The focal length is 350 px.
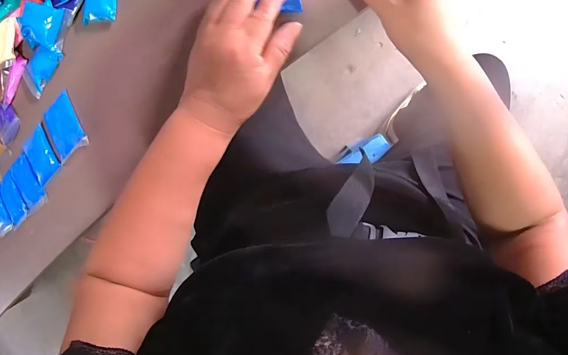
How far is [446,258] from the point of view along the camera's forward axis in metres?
0.28

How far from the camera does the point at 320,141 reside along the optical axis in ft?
3.17

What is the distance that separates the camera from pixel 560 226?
24.5cm

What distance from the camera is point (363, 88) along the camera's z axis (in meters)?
0.97

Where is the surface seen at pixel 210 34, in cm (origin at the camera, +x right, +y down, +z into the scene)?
(-6.6, -12.2, 27.9)

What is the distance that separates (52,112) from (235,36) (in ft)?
0.90

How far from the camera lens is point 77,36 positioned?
35.0 centimetres

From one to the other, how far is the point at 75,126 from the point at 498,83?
0.62 m

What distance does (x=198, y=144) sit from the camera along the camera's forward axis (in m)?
0.31

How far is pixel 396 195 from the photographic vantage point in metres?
0.37

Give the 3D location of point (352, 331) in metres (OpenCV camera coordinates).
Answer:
(0.039, 0.096, 0.195)

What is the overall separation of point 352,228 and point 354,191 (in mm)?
38

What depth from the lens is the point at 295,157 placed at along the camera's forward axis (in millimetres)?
447

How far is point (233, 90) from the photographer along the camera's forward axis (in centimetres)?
28.7

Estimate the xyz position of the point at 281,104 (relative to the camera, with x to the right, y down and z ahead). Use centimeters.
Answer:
(-0.5, -11.5, 53.9)
